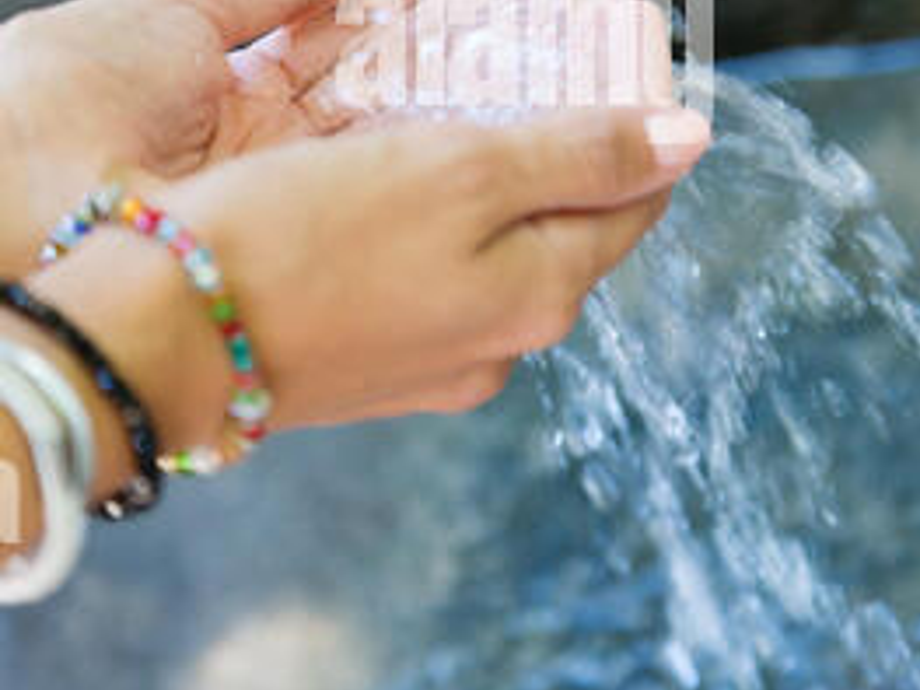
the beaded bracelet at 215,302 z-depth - 601 millimetres
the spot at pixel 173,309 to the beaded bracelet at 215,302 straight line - 10 millimetres
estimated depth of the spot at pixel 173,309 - 597 millimetres
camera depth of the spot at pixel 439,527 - 873 millimetres
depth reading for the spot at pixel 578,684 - 808 millimetres
